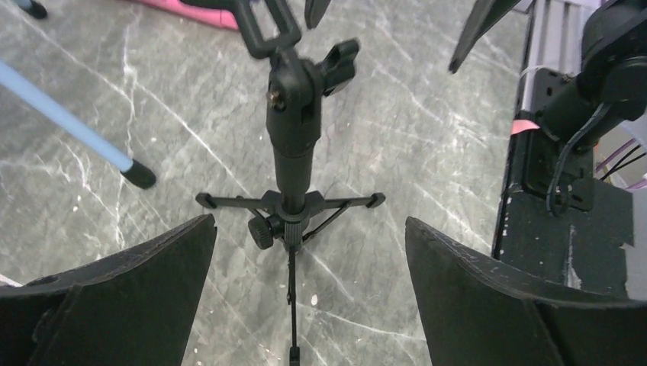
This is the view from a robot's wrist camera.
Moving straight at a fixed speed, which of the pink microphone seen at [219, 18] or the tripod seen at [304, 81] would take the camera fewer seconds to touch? The tripod.
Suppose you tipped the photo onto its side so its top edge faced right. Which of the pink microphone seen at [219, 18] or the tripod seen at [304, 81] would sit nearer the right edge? The pink microphone.
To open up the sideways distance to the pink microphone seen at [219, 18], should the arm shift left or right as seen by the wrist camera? Right.
